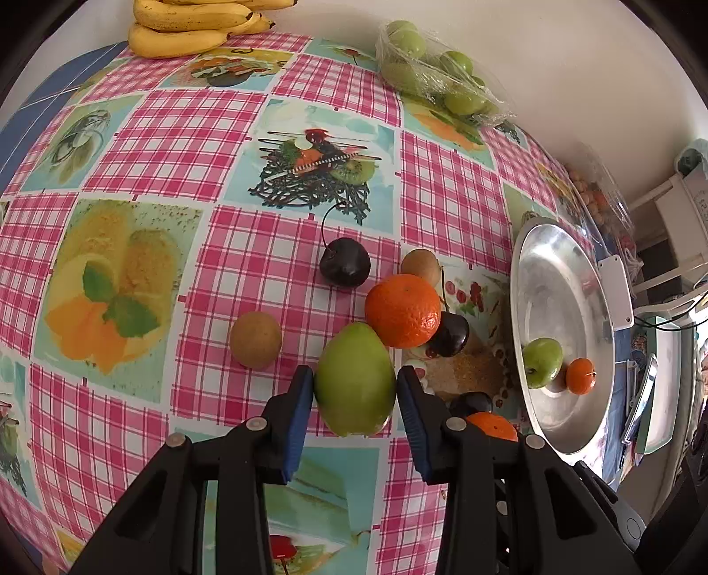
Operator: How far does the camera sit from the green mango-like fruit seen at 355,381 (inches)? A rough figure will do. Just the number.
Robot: 4
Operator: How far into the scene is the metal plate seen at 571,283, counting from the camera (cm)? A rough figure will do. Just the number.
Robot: 25
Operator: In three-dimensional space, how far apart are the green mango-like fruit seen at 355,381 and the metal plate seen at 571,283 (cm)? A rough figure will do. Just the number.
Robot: 30
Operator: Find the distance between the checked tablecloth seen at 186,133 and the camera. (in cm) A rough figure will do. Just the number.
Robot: 15
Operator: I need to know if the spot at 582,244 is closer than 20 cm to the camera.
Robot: no
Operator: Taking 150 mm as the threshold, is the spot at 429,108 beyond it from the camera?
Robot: yes
